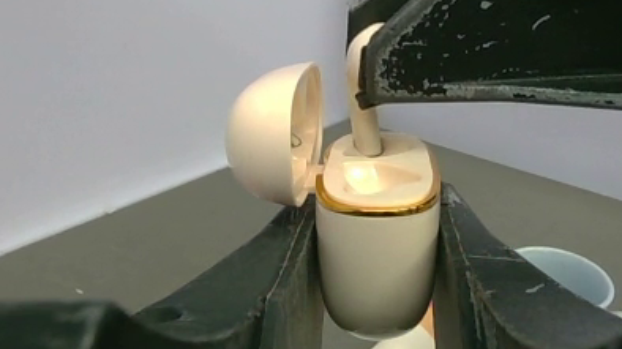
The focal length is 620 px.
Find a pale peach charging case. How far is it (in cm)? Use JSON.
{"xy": [374, 185], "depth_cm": 12.2}
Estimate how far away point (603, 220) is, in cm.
74.9
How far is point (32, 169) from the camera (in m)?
0.673
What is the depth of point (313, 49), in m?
0.993
